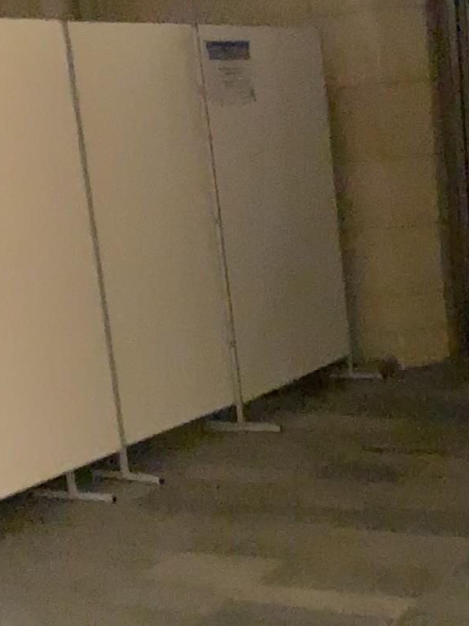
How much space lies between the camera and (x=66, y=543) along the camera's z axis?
4799 mm

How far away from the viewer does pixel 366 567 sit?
13.7 feet

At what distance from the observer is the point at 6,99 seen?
5.16 metres

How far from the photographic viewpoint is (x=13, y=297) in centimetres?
513

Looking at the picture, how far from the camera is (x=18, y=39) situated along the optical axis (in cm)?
521
